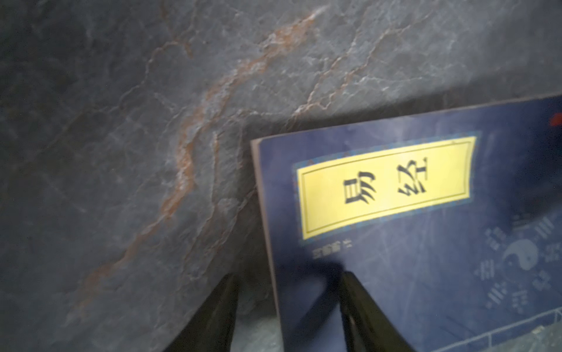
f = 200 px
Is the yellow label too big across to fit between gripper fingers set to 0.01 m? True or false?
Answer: True.
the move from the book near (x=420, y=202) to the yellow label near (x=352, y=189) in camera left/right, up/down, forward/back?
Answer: Left by 0.037 m, up by 0.006 m, back by 0.008 m.
